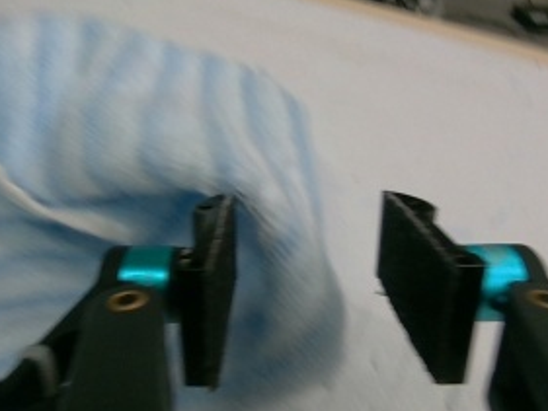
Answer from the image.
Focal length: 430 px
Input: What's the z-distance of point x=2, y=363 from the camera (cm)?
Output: Around 14.5 centimeters.
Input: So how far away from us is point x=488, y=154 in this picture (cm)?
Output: Around 24.6 centimeters.
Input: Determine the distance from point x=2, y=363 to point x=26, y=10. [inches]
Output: Around 11.9 inches.
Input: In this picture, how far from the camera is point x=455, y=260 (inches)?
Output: Around 2.9 inches.
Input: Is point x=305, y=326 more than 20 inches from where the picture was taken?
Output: No.
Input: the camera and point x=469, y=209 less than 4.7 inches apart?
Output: No.
